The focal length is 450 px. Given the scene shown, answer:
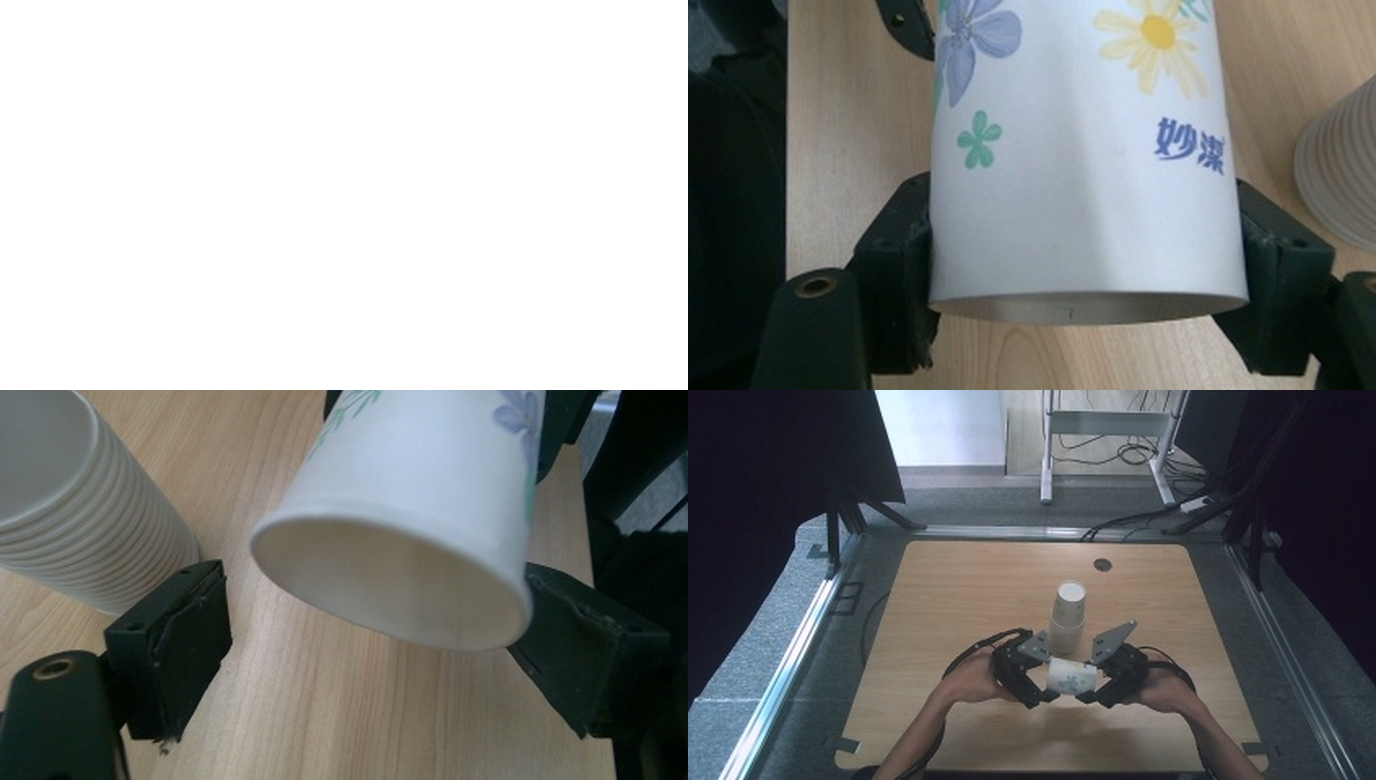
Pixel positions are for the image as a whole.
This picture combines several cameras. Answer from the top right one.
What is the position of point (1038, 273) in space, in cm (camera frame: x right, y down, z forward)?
(0.1, 1.0, 6.0)

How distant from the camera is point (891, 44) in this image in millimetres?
240

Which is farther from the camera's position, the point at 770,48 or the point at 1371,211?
the point at 770,48

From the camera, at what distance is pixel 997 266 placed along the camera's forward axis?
2.49 inches

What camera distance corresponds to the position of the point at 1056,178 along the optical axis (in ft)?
0.20

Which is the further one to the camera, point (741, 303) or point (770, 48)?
point (770, 48)

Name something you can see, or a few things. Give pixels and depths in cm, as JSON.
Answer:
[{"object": "light wood-grain tabletop", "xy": [1303, 0], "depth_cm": 23.9}]

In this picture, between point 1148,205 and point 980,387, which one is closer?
point 1148,205

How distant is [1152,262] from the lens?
6.0 centimetres

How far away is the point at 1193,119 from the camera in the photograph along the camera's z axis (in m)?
0.07

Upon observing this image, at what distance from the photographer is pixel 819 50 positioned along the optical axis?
0.24 metres

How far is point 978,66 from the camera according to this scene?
68 millimetres

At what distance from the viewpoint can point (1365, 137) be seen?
0.16 metres

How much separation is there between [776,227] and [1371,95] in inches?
12.45

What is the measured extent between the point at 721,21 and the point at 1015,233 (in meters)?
0.51

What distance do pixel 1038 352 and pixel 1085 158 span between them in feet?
0.48

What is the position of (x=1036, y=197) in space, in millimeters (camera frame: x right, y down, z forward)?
(1, 0, 62)

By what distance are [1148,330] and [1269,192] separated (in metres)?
0.09
